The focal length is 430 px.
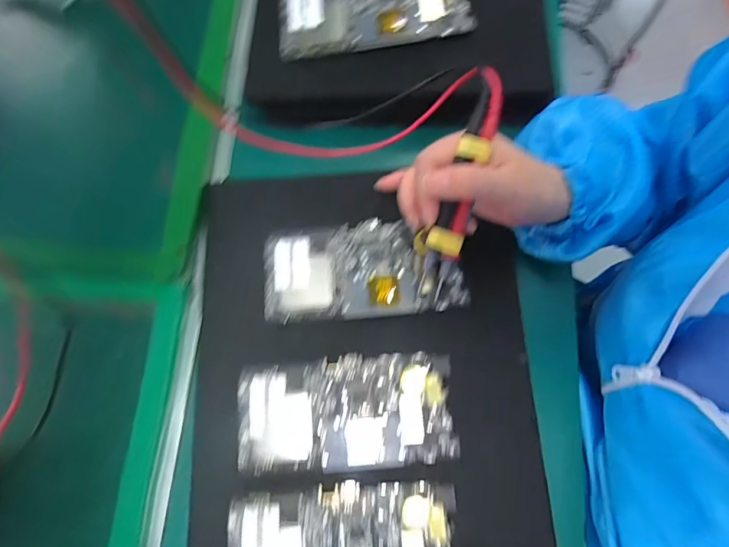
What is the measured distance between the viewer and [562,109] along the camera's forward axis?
32.1cm

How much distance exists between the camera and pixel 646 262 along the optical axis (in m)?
0.298

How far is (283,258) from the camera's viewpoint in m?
0.342

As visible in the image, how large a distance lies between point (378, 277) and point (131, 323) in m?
0.196

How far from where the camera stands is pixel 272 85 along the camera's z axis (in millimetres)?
362

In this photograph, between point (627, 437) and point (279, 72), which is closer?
point (627, 437)

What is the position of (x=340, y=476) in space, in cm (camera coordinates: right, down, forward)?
(-1.7, 14.2, 29.9)

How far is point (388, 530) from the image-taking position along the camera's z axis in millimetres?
290

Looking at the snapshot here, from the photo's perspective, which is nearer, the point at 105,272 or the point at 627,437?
the point at 627,437

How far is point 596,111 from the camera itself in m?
0.319

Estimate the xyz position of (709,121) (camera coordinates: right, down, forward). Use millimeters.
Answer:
(225, -99, 278)

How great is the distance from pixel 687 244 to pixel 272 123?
326mm

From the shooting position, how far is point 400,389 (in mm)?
312

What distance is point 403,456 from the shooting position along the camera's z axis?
0.299 m

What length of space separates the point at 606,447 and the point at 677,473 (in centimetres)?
6.6

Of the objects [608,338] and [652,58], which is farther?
[652,58]

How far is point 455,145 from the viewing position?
0.266 m

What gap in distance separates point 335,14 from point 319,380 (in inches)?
11.83

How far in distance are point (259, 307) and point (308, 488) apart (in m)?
0.137

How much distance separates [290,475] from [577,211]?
26.9cm

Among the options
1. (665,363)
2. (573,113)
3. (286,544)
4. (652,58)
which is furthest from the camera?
(652,58)

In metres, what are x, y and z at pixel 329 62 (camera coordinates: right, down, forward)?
(-0.029, -0.177, 0.357)

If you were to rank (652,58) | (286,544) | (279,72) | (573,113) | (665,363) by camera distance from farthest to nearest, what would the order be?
(652,58) > (279,72) > (573,113) > (286,544) > (665,363)
